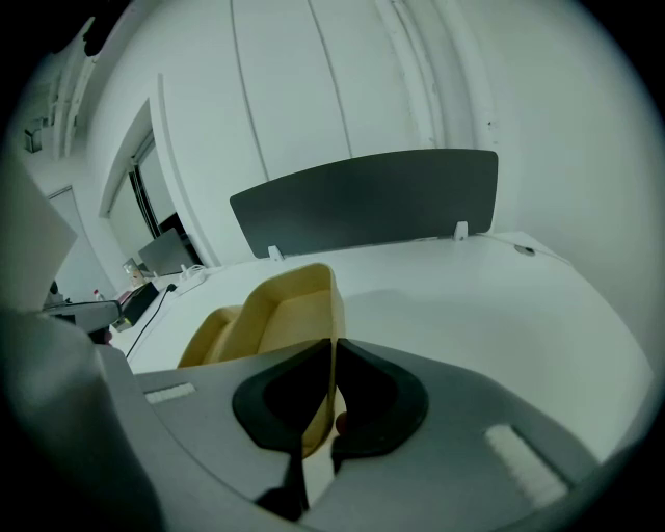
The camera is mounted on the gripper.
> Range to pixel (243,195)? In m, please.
0.421 m
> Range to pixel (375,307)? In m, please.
0.280 m
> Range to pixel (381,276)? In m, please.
0.347 m
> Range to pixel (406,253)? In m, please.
0.407 m
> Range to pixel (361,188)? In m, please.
0.373 m
